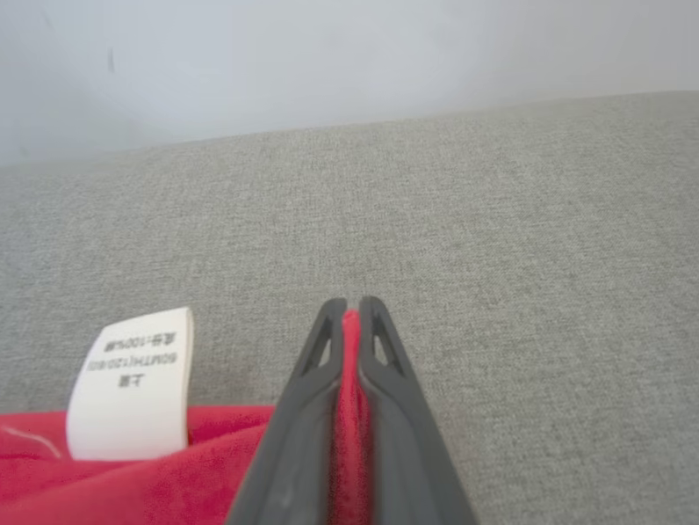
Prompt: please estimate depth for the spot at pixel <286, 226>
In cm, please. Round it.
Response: 19 centimeters

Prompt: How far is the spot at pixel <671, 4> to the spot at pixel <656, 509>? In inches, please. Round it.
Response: 16 inches

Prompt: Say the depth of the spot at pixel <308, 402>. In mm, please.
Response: 76 millimeters

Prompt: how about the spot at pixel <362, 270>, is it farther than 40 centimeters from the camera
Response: Nope

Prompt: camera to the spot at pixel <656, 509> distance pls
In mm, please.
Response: 100 millimeters

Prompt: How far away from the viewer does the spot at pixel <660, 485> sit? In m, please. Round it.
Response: 0.10 meters

